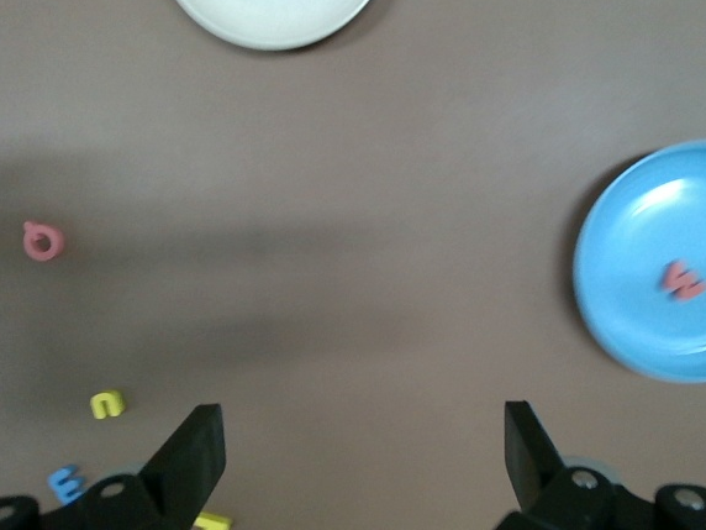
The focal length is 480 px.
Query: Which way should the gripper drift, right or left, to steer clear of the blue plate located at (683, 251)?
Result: Left
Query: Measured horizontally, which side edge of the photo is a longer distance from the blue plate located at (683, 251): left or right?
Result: Left
